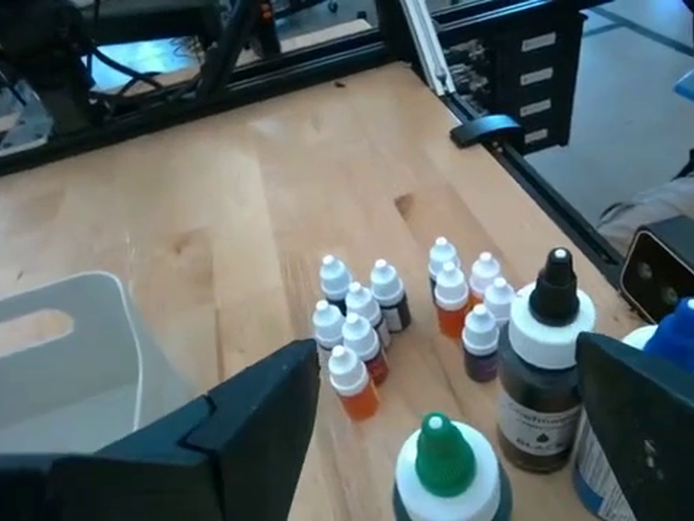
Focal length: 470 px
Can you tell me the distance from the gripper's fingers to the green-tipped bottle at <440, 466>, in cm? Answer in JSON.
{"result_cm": 2.8}

